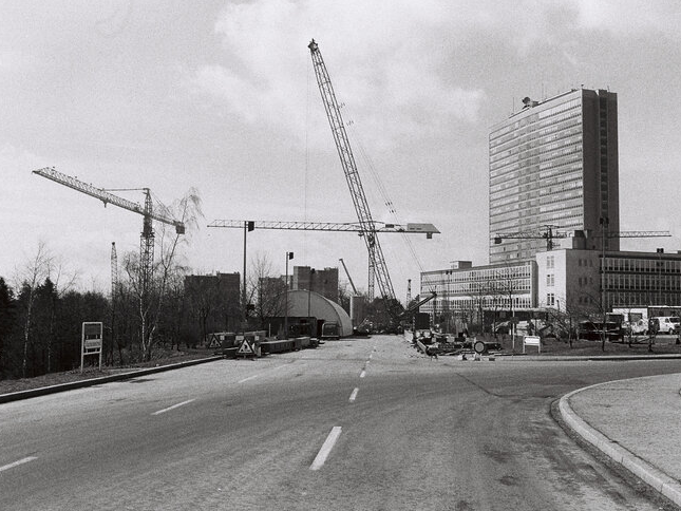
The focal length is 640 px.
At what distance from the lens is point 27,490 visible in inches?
271

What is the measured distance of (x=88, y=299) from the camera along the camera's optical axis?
69.0 metres

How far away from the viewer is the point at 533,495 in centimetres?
694

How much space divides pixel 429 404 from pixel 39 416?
8322 mm

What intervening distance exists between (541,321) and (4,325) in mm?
52136

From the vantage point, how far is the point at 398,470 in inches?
315

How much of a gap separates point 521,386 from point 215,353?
70.0 ft

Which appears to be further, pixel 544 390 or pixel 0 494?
pixel 544 390

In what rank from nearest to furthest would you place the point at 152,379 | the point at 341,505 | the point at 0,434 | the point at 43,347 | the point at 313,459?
1. the point at 341,505
2. the point at 313,459
3. the point at 0,434
4. the point at 152,379
5. the point at 43,347

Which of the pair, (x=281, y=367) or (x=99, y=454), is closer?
(x=99, y=454)

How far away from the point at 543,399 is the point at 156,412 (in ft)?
31.3

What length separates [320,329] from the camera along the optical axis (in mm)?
76778

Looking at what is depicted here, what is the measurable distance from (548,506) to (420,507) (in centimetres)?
135

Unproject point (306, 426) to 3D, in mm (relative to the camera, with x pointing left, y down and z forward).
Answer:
(607, 3065, 11449)

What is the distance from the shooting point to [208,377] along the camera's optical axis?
74.4ft

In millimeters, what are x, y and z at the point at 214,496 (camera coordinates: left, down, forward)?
(1310, 2516, 6641)

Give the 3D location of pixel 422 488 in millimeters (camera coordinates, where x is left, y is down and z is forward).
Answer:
(-921, 2604, 7125)

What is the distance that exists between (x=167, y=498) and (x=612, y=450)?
621 cm

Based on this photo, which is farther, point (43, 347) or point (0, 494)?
point (43, 347)

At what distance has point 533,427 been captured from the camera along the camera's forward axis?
39.0 ft

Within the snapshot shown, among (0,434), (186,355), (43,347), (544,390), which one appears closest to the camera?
(0,434)

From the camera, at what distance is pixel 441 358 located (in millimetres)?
35240

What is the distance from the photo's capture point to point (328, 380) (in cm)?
2091
